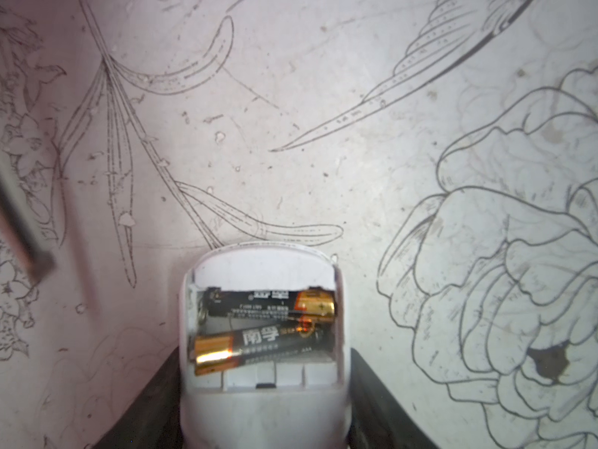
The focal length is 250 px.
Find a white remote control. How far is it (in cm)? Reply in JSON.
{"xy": [261, 412], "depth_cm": 7.9}
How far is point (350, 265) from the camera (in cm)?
9.7
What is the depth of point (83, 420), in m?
0.099
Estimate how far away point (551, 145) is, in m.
0.096
